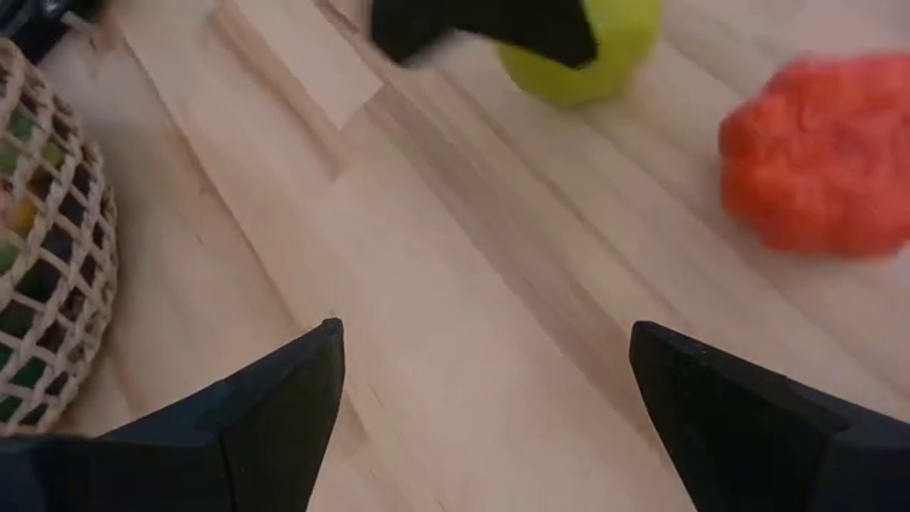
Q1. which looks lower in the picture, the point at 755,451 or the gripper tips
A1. The point at 755,451.

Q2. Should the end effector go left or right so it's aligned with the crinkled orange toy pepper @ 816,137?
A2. right

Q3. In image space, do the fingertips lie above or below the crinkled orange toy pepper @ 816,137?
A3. Below.

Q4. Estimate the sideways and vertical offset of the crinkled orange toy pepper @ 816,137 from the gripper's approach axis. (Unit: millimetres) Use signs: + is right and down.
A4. 116, -40

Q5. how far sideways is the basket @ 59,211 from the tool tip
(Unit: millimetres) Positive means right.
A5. -253

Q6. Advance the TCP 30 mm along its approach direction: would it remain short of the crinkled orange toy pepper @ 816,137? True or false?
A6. True.

